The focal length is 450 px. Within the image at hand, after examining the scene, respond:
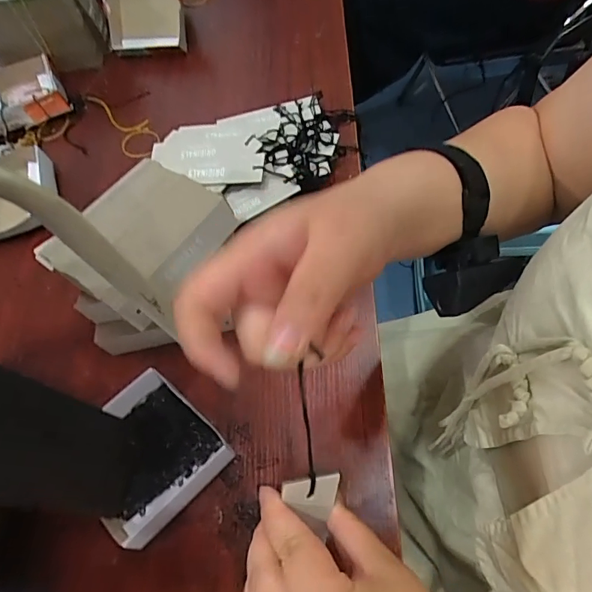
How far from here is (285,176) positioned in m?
0.49

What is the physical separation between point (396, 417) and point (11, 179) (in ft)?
1.43

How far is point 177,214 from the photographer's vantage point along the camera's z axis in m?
0.41

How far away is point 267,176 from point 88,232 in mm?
241

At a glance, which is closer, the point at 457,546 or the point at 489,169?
the point at 489,169

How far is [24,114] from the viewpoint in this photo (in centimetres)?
66.0

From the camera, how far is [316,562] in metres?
0.20

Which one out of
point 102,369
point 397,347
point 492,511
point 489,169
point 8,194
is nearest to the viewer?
point 8,194

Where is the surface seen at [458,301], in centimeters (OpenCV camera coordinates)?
(10.8, 0.4, 28.1)

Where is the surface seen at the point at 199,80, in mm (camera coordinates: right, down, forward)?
(-142, -334, 739)

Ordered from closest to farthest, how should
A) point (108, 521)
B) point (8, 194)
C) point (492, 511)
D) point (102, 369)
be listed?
point (8, 194) < point (492, 511) < point (108, 521) < point (102, 369)

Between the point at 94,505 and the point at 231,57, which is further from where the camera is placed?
the point at 231,57

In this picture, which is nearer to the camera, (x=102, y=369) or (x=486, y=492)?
(x=486, y=492)

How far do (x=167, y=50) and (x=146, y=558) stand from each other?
0.68 metres

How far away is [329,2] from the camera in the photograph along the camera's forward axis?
80.2 centimetres

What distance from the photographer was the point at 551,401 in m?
0.20

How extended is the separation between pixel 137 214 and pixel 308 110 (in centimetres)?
26.2

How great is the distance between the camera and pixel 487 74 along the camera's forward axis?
1.23 meters

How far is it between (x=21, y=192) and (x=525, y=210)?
0.31 meters

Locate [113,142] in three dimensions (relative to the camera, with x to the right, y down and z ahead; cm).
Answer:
(-23.0, -19.9, 63.6)

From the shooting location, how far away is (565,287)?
0.669ft

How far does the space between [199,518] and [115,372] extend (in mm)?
165

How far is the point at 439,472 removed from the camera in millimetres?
437
